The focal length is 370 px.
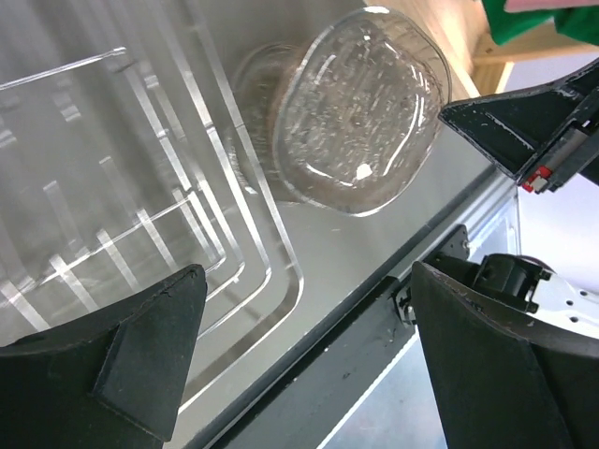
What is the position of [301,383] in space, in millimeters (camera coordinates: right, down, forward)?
(-3, 191, 438)

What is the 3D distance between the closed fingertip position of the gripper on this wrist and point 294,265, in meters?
0.251

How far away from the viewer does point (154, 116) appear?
0.921ft

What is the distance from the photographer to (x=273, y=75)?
0.340 meters

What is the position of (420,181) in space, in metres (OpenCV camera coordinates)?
(0.167, -0.063, 0.524)

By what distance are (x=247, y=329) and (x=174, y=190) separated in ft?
0.533

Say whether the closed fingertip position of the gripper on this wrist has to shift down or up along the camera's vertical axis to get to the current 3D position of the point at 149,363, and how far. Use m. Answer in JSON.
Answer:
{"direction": "down", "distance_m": 0.018}

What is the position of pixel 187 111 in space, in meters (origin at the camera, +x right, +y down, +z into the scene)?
(-0.095, -0.092, 0.296)

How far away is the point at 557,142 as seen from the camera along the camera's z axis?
9.20 inches

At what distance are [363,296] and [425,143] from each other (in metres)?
0.260

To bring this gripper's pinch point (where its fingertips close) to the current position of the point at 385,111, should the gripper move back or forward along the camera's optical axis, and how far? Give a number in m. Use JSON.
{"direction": "forward", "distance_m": 0.127}

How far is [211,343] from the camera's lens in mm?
349

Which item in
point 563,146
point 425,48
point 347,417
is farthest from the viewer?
point 347,417

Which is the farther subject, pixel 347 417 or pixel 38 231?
pixel 347 417

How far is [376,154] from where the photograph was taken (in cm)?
28.8

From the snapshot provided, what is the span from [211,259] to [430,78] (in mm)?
238

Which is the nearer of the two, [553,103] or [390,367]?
[553,103]

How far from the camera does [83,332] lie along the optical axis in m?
0.080

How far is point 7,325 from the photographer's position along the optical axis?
0.243 metres

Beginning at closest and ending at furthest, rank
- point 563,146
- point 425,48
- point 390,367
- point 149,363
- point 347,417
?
1. point 149,363
2. point 563,146
3. point 425,48
4. point 347,417
5. point 390,367

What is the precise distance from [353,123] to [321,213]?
15.6 centimetres

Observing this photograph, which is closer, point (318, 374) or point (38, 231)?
point (38, 231)

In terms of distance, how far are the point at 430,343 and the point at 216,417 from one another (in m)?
0.326

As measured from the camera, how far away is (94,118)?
0.255m

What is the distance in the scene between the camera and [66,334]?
0.257 feet

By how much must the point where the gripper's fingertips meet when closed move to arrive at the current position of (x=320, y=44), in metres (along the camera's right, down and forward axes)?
(0.009, -0.134, 0.081)

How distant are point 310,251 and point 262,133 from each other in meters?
0.143
